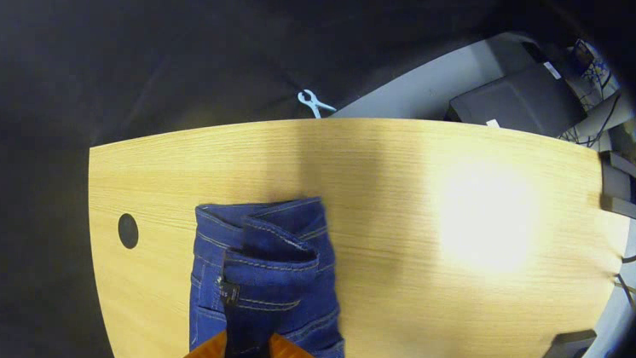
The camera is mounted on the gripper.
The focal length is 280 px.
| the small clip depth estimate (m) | 0.836 |
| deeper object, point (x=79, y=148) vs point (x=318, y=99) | point (x=318, y=99) |
